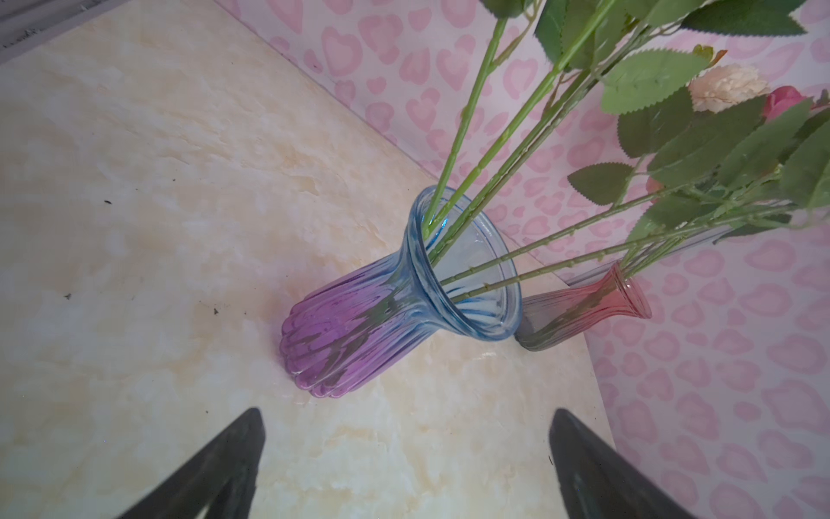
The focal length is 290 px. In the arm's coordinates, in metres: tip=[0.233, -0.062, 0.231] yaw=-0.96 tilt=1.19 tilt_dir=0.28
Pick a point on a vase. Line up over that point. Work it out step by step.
Vase: pixel (359, 323)
Spot straight below the gripper: (224, 455)
Gap right in the image ~ 0.039 m
Gap up in the image ~ 0.075 m
Image right, in the arm's axes = (cos(yaw), sin(yaw)) = (cos(-0.96), sin(-0.96)) = (0.574, -0.819)
Image up, in the arm's axes = (-sin(yaw), cos(yaw)) = (0.819, 0.574)
Move = gap right * image right + gap up * image up = 0.039 * (0.574, -0.819) + 0.075 * (0.819, 0.574) = (0.084, 0.011) m
Goal = tip + move = (0.233, -0.062) + (0.084, 0.011) = (0.317, -0.051) m
Distance to move = sqrt(0.084**2 + 0.011**2) = 0.085 m
Already lined up (within 0.02 m)? 0.085 >= 0.02, so no
